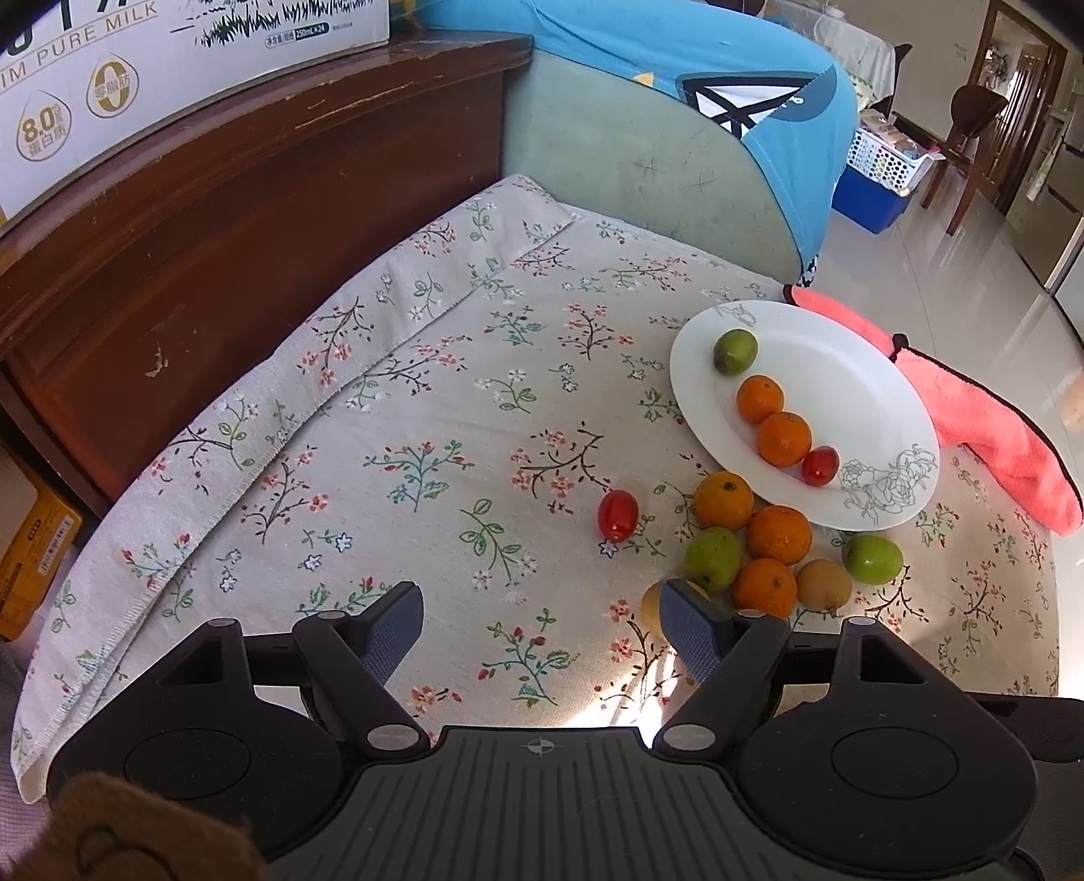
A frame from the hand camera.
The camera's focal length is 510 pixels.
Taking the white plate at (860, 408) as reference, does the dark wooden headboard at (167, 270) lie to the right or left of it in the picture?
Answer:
left
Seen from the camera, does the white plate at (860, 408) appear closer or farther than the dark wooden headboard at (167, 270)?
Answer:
farther
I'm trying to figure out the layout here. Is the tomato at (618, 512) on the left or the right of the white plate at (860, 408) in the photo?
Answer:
left
